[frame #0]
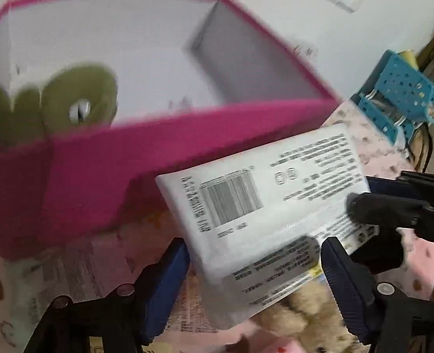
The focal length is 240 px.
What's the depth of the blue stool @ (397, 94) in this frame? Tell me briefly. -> I'd say 0.637 m.
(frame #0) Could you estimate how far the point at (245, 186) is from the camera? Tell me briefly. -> 0.112 m, roughly.
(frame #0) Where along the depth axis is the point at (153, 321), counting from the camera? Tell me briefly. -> It's about 0.069 m away.
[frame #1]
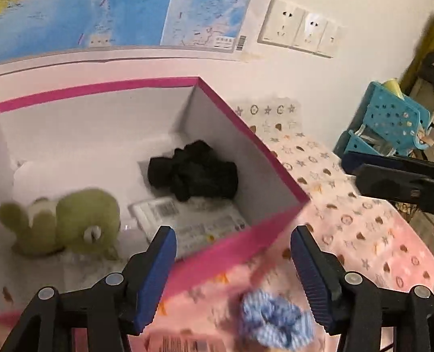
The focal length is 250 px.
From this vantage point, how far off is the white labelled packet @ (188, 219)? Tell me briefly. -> 0.281 m from the camera.
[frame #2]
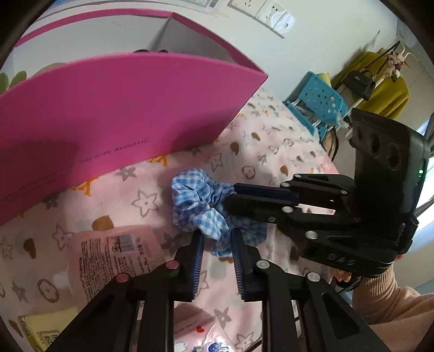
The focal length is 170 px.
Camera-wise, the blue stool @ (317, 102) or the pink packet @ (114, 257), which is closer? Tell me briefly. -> That's the pink packet.
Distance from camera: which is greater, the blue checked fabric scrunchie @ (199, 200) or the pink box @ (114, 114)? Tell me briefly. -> the blue checked fabric scrunchie
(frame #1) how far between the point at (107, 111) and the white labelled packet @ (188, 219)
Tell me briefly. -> About 0.179 m apart.
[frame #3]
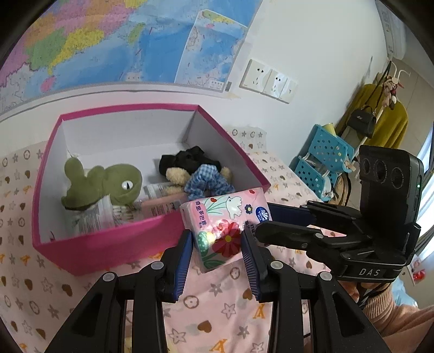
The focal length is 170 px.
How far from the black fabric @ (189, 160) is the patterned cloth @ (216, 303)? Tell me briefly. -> Around 0.227 m.
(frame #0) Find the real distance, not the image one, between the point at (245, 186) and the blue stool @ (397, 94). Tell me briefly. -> It comes to 0.851 m.
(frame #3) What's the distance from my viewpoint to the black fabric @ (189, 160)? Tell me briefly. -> Estimated at 0.279 m.
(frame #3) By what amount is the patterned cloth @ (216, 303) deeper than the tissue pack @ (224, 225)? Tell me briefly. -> Looks like 0.066 m.
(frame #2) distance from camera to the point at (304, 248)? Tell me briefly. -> Its depth is about 0.091 m.
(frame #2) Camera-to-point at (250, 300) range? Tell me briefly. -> I'd say 0.064 m.
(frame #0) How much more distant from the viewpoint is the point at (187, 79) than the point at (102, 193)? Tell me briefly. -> Depth difference is 0.170 m.
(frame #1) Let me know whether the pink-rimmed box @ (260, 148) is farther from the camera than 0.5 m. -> No
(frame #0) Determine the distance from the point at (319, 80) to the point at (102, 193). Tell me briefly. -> Looks like 0.198 m.
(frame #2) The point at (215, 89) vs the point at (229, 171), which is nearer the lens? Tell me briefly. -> The nearer one is the point at (215, 89).
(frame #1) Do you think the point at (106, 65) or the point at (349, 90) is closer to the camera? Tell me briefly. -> The point at (106, 65), by the look of it.
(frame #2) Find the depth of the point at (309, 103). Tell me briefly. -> That's 0.635 m.
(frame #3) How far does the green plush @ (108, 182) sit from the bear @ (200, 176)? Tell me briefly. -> Estimated: 0.128 m.
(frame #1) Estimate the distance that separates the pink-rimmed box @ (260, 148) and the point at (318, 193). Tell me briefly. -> 0.178 m or so.
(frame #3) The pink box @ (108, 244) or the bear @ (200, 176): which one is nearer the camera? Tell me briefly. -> The pink box is closest.
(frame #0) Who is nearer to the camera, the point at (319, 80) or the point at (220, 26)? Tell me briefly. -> The closer one is the point at (319, 80).
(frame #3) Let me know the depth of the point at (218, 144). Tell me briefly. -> Depth: 0.302 m.
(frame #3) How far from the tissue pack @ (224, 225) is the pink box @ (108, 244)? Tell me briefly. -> My estimate is 0.108 m.
